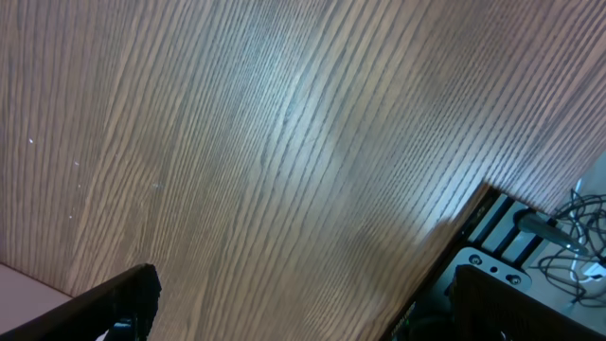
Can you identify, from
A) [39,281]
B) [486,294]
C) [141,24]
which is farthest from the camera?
[39,281]

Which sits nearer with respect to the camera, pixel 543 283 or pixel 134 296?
pixel 134 296

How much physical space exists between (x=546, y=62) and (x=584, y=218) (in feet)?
0.467

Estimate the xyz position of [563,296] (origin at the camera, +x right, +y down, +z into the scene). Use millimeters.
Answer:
(251, 122, 290)

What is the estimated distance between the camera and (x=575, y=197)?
0.875 ft

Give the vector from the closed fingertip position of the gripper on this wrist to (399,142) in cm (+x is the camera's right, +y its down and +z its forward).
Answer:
(9.0, -5.9, 18.4)

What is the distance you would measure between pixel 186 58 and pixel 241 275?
23.5 centimetres

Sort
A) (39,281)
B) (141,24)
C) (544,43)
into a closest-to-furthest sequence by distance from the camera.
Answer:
1. (544,43)
2. (141,24)
3. (39,281)

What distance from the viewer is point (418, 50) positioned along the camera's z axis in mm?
257

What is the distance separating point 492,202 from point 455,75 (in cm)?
11.5

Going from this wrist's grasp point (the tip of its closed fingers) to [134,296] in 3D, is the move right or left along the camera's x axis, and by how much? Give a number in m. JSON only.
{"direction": "left", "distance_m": 0.045}

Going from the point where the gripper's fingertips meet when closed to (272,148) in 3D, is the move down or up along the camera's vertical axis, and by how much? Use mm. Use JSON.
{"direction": "up", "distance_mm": 55}

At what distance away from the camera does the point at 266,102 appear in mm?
289

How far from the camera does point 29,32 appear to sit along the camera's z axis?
308 mm

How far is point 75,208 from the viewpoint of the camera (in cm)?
35.8

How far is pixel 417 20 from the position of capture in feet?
0.822

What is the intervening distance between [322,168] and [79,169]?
0.898ft

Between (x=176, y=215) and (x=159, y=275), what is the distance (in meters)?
0.086

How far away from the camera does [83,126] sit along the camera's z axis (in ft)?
1.072

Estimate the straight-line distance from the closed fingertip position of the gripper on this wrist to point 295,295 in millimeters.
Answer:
267

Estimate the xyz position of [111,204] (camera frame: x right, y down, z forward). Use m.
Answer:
(-0.215, 0.040, 0.348)

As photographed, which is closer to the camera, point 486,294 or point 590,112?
point 486,294

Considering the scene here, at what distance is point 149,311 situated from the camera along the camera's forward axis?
9.2 centimetres

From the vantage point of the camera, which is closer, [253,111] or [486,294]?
[486,294]

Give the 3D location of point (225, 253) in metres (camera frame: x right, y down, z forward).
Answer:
(-0.082, 0.093, 0.341)

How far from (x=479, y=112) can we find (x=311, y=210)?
175 mm

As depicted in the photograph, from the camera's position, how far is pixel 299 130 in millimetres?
291
